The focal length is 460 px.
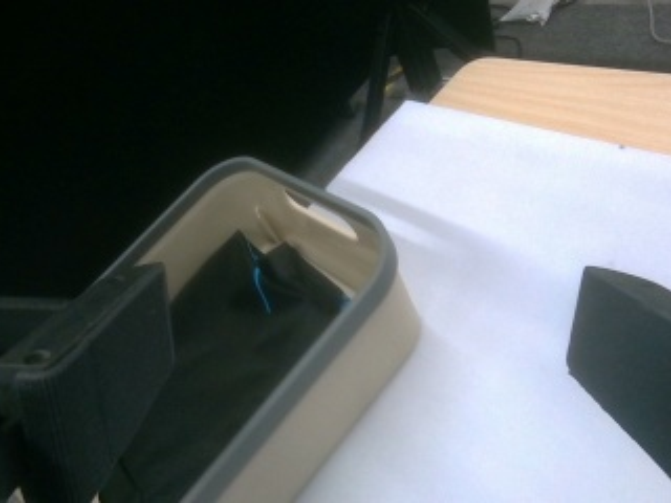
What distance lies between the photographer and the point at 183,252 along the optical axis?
35.9cm

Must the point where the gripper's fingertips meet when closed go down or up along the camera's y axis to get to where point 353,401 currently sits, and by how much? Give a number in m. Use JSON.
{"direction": "down", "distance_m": 0.080}

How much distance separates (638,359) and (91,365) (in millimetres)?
86

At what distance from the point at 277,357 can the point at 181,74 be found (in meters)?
0.880

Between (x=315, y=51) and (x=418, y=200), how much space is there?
102.5 cm

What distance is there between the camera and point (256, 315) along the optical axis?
33.7 cm

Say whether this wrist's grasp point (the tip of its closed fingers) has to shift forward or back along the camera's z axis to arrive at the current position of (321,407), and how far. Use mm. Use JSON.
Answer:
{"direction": "forward", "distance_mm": 129}

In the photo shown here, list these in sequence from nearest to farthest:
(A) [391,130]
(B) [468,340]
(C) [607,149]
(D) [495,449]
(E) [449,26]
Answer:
(D) [495,449], (B) [468,340], (C) [607,149], (A) [391,130], (E) [449,26]

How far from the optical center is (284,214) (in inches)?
14.39

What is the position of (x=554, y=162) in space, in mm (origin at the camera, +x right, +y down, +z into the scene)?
(159, -65, 334)

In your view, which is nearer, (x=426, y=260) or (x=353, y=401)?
(x=353, y=401)

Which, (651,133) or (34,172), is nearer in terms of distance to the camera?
(651,133)

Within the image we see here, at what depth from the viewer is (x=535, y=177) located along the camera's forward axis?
333 millimetres

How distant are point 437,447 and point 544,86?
1.084 ft

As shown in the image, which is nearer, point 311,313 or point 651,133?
point 311,313

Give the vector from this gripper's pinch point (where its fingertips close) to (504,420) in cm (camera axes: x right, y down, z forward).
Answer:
(8.5, 8.5, 13.6)

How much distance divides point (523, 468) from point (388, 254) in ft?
0.418

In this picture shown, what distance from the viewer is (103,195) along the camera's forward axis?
97.9cm

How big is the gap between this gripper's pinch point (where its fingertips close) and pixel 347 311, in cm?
11.1

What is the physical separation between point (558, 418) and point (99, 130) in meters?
0.969

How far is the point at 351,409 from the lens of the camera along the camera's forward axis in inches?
10.47

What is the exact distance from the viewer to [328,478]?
268 millimetres

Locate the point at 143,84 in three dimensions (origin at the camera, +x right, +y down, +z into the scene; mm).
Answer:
(-404, -351, 947)

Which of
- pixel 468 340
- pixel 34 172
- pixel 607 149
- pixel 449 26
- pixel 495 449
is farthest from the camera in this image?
pixel 449 26

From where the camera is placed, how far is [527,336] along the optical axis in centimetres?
26.9

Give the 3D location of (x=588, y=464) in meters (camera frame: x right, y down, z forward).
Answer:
(0.122, 0.103, 0.221)

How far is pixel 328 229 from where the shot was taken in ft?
1.052
